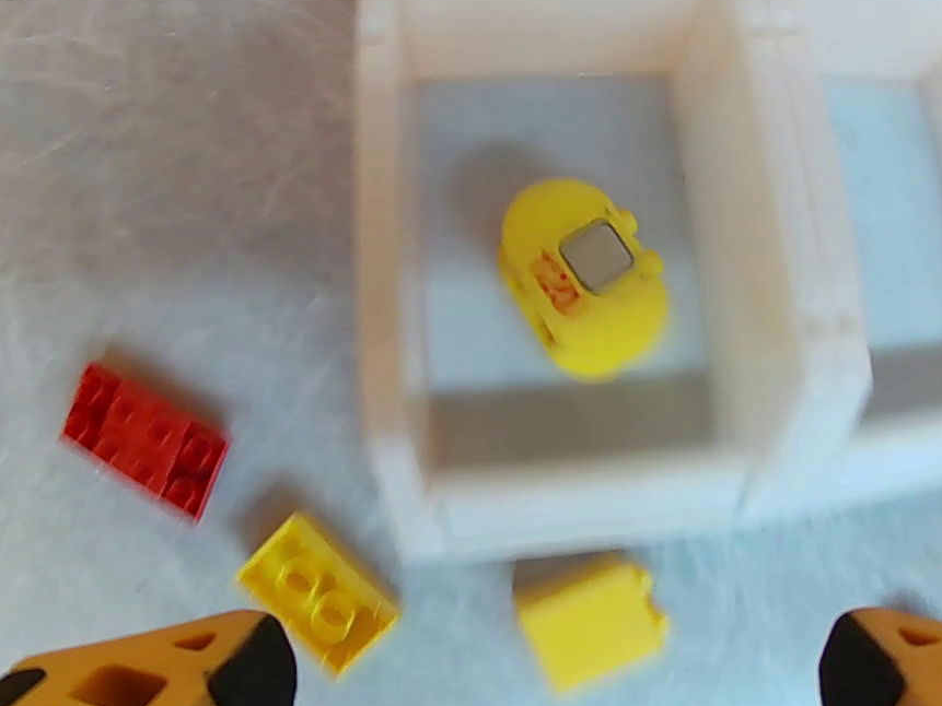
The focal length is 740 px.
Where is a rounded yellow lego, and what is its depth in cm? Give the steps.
Location: (573, 268)
Edges: (530, 187), (636, 359)
Span in the image = √((636 − 530)² + (359 − 187)²) = 202 px
True span ≈ 6.3 cm
Depth = focal length × true span ÷ span in the image = 740 × 6.3 ÷ 202 = 23.1 cm
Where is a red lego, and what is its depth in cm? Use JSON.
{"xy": [146, 438], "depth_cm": 22.1}
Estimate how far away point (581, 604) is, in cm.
21.0
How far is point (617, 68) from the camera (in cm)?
27.1
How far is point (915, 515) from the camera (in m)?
0.254
